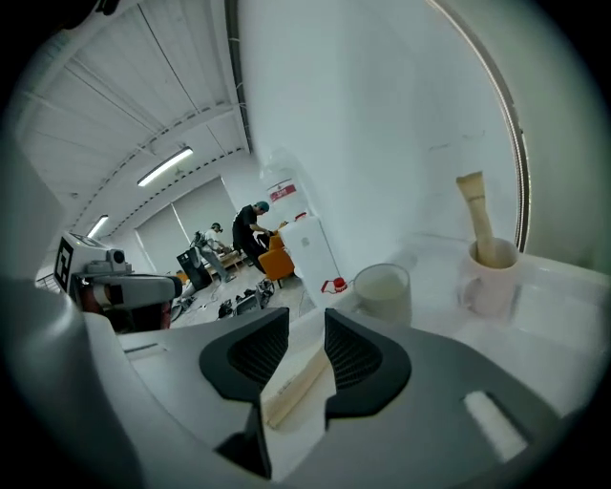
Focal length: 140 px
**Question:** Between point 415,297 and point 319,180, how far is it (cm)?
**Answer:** about 68.8 cm

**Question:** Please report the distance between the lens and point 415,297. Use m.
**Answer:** about 0.229 m

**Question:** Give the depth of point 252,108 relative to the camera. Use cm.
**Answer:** about 136.8 cm

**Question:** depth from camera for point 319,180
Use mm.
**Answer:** about 745 mm

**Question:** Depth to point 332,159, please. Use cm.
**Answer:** about 53.8 cm

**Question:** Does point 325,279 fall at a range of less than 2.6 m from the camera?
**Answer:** yes

